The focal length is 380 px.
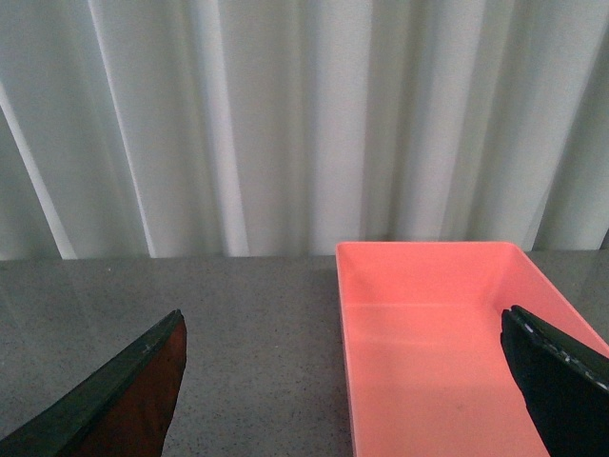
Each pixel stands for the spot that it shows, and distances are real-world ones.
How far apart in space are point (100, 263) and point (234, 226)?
0.253 meters

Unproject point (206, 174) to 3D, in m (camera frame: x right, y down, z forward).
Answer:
(-0.167, -0.099, 0.640)

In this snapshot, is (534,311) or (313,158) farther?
(313,158)

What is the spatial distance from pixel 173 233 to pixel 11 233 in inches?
11.31

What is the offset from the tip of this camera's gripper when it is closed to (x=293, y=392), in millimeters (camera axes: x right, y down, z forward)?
(-21, 159, 329)

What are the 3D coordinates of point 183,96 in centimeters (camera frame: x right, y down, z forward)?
(-18.4, -20.7, 57.2)

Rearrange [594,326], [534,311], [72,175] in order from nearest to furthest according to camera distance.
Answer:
[534,311], [594,326], [72,175]

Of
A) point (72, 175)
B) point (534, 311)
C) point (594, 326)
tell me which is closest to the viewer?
point (534, 311)

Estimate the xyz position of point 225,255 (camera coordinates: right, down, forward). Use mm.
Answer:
(-148, 42, 706)

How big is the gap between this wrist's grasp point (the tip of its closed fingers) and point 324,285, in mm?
515

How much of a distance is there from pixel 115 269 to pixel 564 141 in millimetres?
759

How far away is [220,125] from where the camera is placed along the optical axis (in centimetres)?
56.7

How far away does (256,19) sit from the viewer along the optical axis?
1.642ft

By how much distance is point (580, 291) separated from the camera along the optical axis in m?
0.583

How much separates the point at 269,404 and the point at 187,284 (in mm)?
272

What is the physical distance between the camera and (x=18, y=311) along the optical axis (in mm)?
559

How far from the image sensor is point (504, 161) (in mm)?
616

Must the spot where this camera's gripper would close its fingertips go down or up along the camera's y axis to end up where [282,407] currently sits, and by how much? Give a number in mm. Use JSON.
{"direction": "down", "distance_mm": 168}

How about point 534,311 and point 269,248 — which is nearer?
point 534,311

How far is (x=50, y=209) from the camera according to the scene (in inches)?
24.45

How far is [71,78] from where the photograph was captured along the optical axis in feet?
1.803

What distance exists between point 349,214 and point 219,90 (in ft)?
0.951

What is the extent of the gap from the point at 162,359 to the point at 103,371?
13 millimetres

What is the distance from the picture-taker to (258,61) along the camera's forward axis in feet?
1.731

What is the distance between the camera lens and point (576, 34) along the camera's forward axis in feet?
1.640

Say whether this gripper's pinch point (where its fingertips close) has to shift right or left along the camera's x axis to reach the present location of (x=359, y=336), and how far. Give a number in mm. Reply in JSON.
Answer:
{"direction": "right", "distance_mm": 64}
